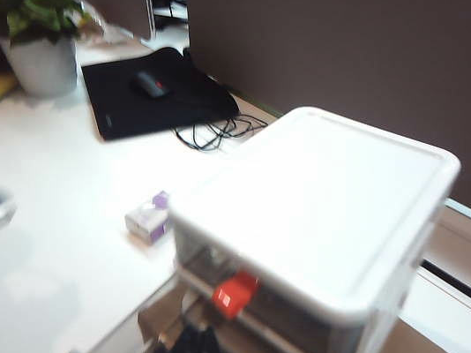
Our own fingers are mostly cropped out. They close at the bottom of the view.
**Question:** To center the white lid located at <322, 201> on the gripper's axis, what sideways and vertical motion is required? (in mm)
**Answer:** It's 58 mm to the right and 55 mm down.

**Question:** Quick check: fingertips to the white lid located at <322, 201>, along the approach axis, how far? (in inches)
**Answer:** Around 5.7 in forward.

